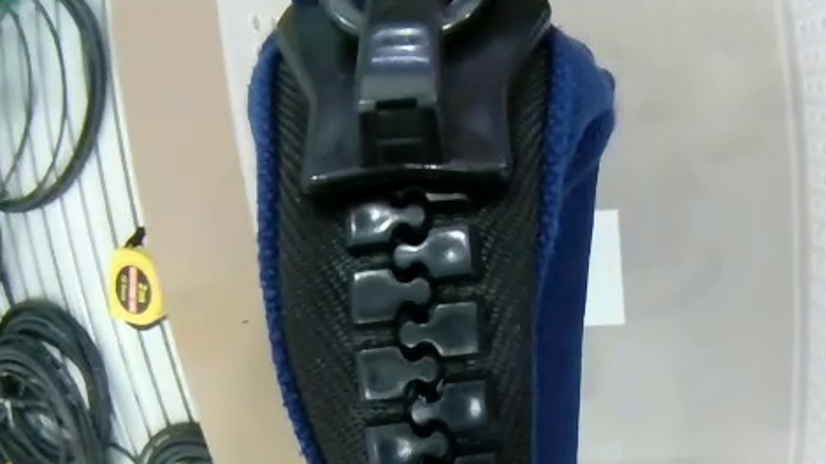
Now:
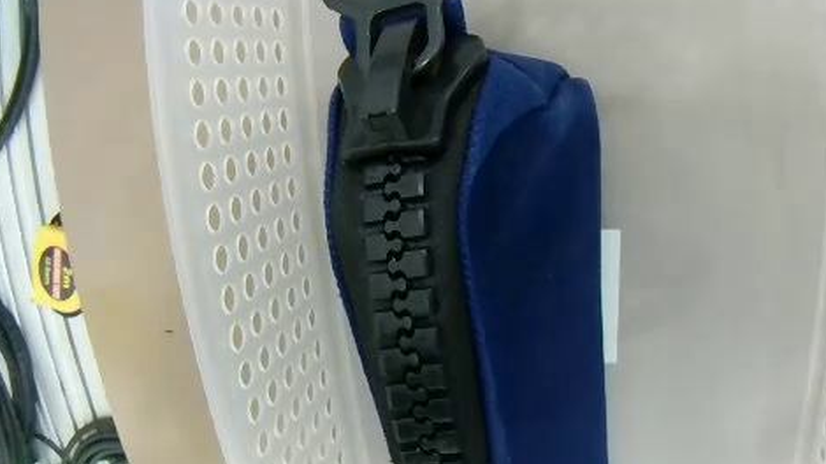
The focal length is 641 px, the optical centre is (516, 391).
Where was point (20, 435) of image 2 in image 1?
[96, 443]
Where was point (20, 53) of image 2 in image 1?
[86, 95]
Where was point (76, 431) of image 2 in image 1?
[150, 438]
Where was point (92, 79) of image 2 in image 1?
[171, 111]
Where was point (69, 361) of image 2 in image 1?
[143, 372]
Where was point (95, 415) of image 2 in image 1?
[169, 422]
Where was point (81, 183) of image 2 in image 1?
[164, 199]
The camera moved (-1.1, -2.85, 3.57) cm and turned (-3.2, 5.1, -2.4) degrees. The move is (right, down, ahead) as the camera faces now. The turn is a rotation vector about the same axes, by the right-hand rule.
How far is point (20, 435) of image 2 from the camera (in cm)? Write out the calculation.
Match in image 1: (96, 443)
Lens distortion: too large to triangulate
Depth by eye ≈ 35.5 cm
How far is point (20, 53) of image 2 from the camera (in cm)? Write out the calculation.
Match in image 1: (86, 95)
Lens distortion: too large to triangulate
Depth by eye ≈ 28.4 cm
